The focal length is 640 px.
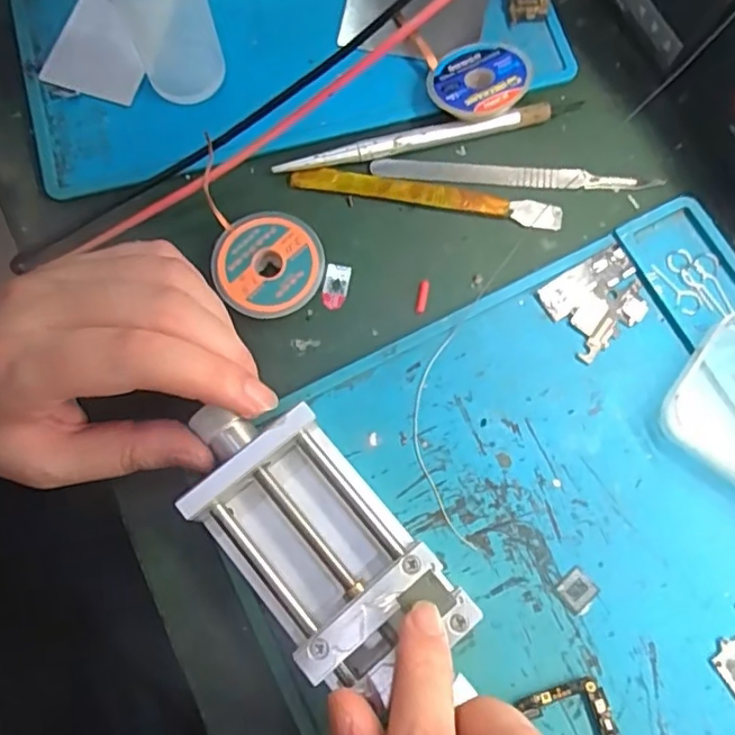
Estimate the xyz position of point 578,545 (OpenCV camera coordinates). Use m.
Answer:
(0.082, 0.069, 0.249)

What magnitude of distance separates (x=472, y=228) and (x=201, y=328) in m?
0.13

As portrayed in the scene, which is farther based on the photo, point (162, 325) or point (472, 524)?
point (472, 524)

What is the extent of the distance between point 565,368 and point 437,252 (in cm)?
7.4

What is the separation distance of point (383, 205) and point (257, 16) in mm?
124

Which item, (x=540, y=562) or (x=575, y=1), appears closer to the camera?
(x=540, y=562)

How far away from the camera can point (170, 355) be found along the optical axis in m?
0.20

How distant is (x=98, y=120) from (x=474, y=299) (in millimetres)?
190

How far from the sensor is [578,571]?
246 millimetres

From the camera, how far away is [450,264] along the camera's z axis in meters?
0.28

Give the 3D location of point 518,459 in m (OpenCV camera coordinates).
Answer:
(0.061, 0.037, 0.257)

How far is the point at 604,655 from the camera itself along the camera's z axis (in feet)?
0.78

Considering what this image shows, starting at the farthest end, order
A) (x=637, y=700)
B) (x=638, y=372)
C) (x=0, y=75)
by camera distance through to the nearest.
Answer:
(x=0, y=75), (x=638, y=372), (x=637, y=700)

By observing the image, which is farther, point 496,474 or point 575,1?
point 575,1

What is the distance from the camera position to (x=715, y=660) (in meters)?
0.24

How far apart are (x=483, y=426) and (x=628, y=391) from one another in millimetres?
62

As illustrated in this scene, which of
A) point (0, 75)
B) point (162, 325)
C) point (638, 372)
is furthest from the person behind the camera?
point (0, 75)

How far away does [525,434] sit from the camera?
26.0 cm

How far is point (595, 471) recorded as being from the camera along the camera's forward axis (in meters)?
0.26

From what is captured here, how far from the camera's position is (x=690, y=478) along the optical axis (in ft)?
0.83

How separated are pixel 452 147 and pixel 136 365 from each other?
0.580 ft

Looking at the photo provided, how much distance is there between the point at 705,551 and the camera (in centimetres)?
24.7

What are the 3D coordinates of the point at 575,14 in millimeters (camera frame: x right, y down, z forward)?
(101, -172, 310)
